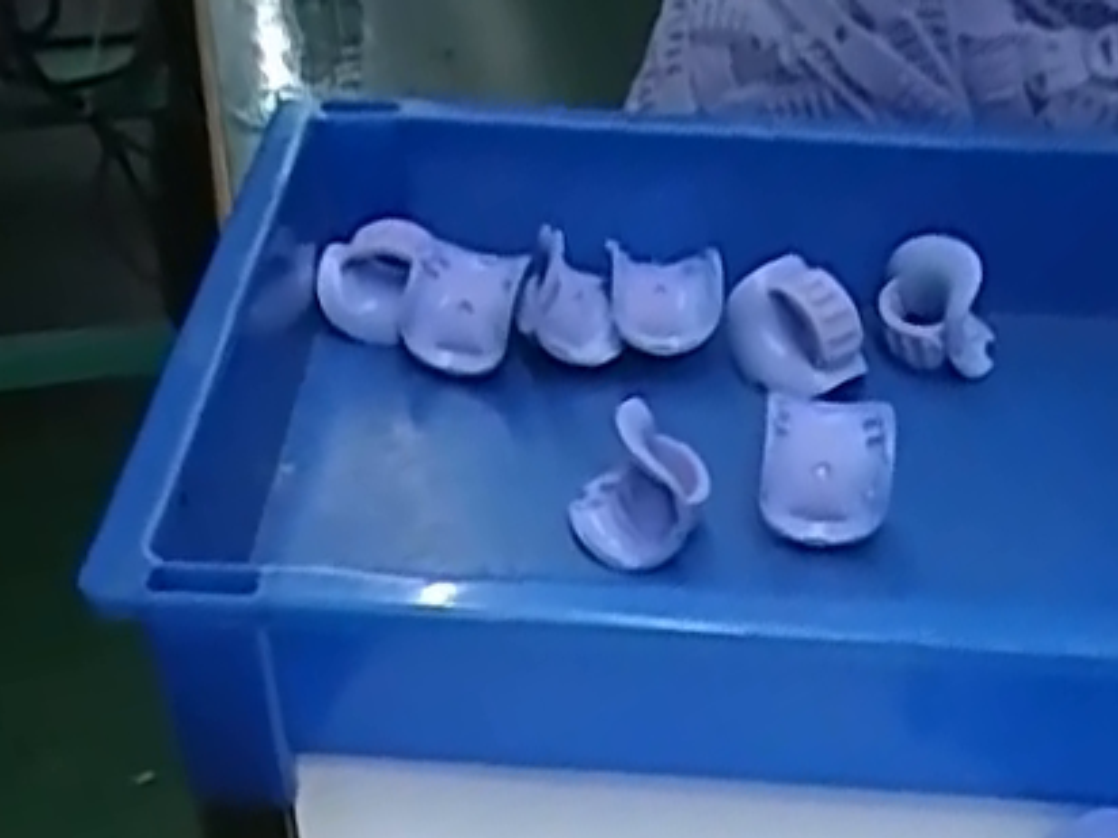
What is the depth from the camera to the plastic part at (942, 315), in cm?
43.9
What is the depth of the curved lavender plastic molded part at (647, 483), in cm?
38.3
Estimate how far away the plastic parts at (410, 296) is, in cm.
44.5
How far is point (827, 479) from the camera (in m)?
0.374
